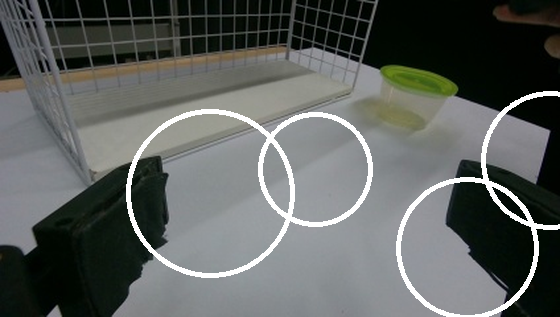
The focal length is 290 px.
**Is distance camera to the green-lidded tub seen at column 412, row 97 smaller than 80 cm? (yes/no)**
Yes.

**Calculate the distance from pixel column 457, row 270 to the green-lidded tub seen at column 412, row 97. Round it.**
23 cm.

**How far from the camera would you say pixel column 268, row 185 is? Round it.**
26 cm.

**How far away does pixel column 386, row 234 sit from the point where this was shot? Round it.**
23 cm.

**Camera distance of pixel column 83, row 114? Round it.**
29 cm.

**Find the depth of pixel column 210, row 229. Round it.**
21 cm.

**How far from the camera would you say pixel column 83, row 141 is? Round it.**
25 cm.

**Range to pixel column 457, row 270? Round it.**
21 cm.

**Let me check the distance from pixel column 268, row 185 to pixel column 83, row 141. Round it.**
17 cm.

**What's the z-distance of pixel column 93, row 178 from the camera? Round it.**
23 cm.

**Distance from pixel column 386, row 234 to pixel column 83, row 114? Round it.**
31 cm.

